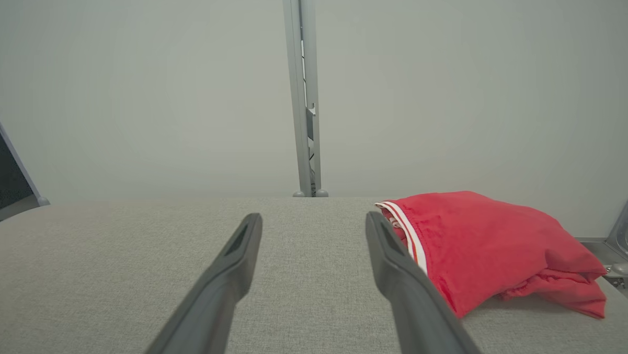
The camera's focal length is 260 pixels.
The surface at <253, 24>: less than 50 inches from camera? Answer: yes
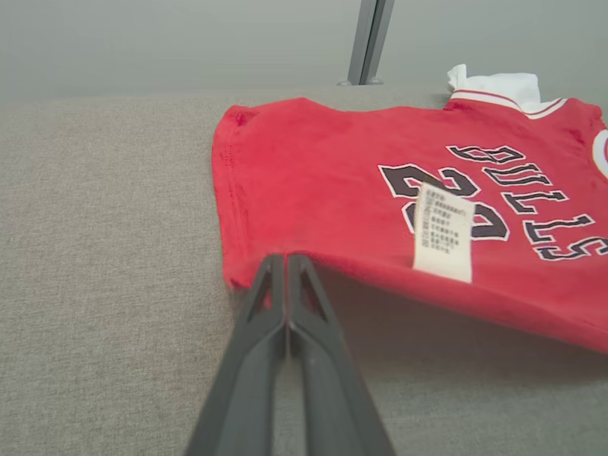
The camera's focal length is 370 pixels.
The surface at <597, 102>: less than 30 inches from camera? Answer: yes
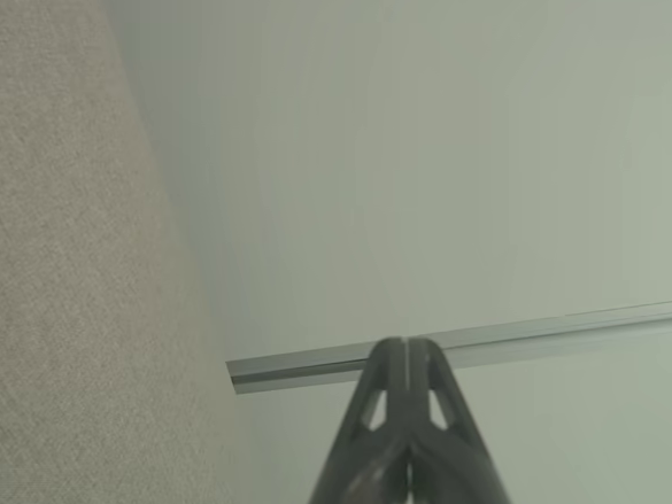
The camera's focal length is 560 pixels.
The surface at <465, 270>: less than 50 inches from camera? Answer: yes
